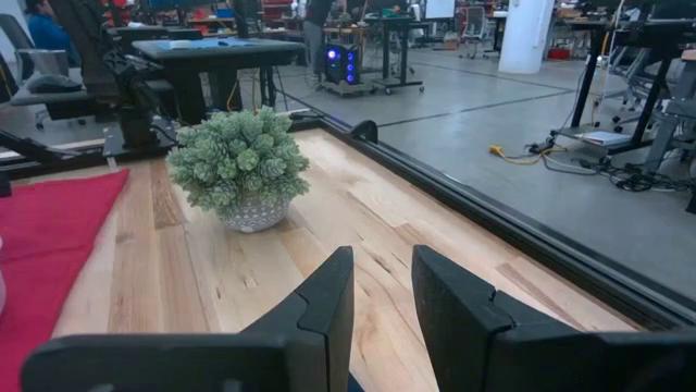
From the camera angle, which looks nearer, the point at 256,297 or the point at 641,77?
the point at 256,297

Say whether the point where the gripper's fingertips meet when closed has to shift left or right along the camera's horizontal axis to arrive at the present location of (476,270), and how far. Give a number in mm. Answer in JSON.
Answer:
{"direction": "right", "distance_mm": 123}

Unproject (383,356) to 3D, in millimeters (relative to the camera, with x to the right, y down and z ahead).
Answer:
(27, 125, 275)

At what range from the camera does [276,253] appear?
39.4 centimetres

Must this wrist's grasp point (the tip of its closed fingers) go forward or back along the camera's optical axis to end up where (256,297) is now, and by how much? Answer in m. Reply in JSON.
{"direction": "forward", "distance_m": 0.224}

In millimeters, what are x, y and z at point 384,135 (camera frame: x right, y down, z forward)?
(302, -521, 2984)

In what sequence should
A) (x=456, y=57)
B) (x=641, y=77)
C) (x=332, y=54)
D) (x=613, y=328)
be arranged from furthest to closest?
(x=456, y=57), (x=332, y=54), (x=641, y=77), (x=613, y=328)

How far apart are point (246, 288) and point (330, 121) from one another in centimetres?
52.9

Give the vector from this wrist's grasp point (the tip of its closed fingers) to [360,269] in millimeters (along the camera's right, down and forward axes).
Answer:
(2, 57, 259)

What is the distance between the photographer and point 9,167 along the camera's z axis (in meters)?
0.586

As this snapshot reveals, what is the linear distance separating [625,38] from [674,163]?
953 millimetres

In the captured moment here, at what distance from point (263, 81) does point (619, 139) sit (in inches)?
97.44

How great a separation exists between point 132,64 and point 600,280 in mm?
731

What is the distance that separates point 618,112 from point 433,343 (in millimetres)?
3981

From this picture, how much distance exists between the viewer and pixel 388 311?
31.6cm

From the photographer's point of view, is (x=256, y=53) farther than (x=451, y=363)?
Yes

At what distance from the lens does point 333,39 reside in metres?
4.048

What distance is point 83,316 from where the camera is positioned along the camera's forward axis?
0.315 meters

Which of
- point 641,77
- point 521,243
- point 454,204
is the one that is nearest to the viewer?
point 521,243

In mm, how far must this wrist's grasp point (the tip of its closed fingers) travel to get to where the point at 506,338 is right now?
56

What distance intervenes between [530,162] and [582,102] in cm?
74.4

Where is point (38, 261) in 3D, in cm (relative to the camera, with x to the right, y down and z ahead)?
(-33.7, 7.0, 37.9)

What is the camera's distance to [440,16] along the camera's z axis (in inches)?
187.81

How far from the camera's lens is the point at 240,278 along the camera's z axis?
358 millimetres

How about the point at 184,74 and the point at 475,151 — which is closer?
the point at 184,74

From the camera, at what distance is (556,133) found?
8.987 feet

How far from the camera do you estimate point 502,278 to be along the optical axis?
0.356m
